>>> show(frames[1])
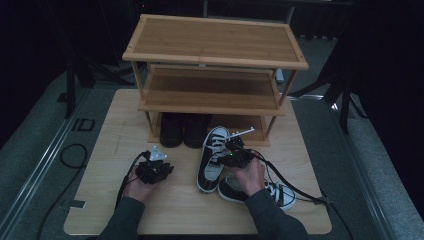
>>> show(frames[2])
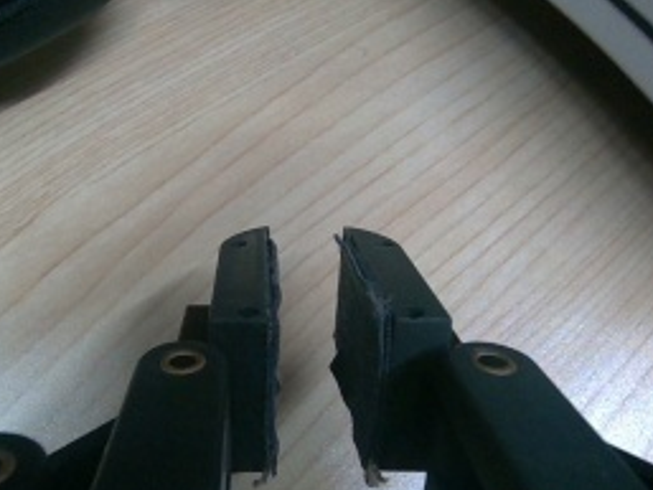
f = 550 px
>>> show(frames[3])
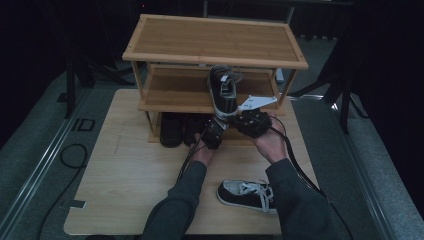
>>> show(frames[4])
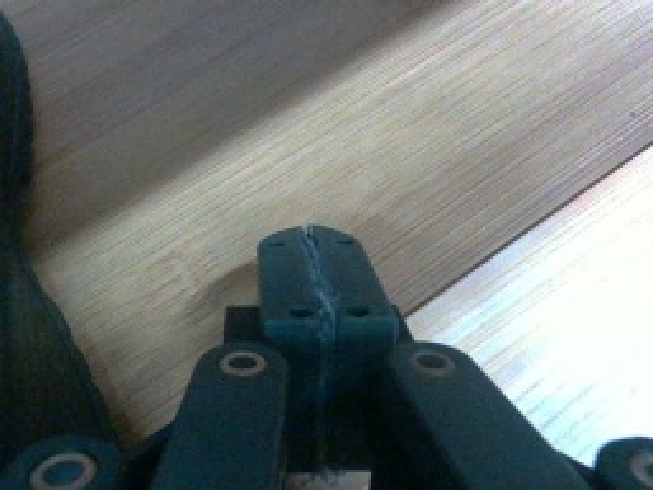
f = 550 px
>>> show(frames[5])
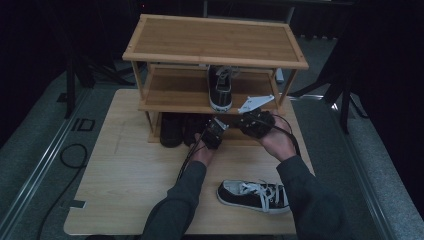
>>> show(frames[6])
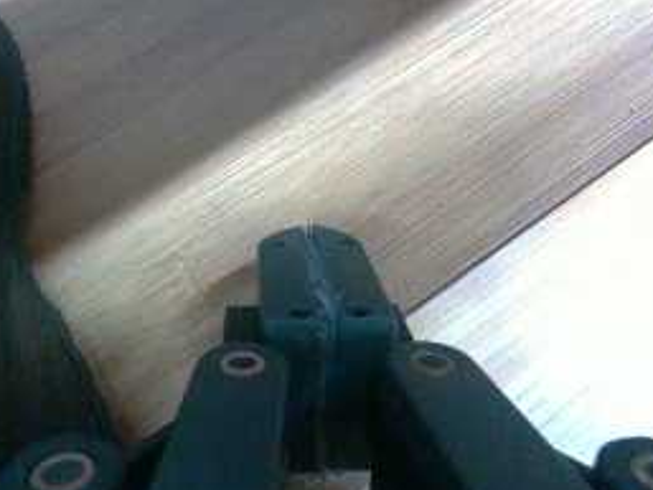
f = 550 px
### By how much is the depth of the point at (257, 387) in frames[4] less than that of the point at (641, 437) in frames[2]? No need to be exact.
6 cm

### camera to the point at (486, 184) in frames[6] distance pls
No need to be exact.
around 13 cm

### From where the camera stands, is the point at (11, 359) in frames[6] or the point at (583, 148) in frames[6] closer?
the point at (11, 359) in frames[6]

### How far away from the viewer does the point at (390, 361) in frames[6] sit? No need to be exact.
around 7 cm

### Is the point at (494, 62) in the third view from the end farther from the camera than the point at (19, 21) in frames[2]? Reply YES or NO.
YES

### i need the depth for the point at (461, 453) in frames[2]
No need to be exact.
around 7 cm

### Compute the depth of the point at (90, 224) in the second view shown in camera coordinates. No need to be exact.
around 13 cm

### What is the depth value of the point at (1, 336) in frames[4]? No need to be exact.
around 9 cm

